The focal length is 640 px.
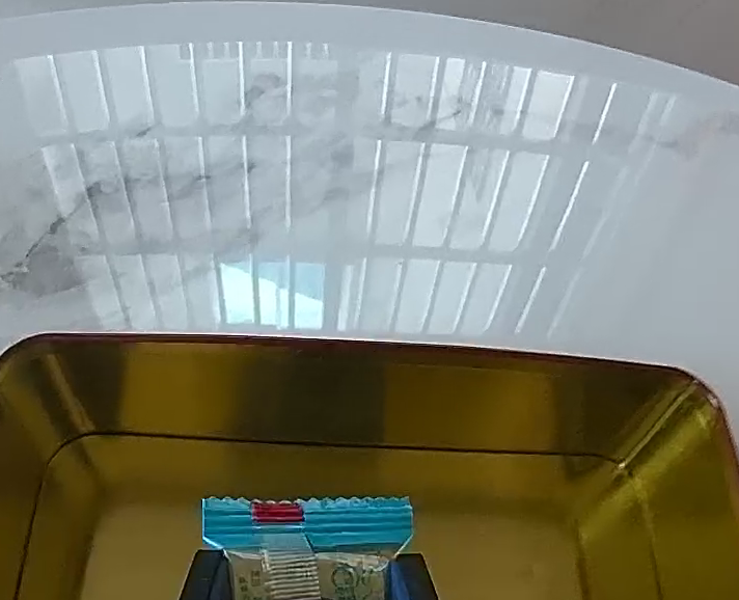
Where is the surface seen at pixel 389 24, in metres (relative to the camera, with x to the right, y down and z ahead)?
(0.016, -0.172, 0.372)

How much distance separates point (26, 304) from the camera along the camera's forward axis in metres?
0.203

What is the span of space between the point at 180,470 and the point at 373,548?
0.069 meters

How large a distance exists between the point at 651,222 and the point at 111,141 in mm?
244

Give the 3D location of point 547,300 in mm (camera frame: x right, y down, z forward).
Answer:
(65, -1, 227)

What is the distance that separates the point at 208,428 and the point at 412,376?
0.056 metres

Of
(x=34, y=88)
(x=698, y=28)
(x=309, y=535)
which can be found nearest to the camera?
(x=309, y=535)

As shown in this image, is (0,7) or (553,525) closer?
(553,525)

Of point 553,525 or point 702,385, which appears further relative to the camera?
point 553,525

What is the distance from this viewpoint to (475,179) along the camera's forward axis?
27.1cm

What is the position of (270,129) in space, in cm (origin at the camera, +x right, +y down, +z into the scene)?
(-4.3, -7.8, 28.1)

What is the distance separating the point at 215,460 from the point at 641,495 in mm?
122

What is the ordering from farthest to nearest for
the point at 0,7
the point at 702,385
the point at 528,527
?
the point at 0,7 → the point at 528,527 → the point at 702,385

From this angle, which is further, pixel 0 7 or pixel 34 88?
pixel 0 7

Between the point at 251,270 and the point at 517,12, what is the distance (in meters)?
0.871

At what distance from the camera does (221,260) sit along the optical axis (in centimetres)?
22.3

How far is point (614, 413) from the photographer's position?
157 mm

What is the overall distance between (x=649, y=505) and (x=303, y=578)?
0.347 ft

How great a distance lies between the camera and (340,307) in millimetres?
214

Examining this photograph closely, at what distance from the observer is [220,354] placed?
0.137 metres

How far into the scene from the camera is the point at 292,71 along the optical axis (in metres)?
0.319

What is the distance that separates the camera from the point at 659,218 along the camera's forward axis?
27.2cm

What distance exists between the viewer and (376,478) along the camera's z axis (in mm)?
168
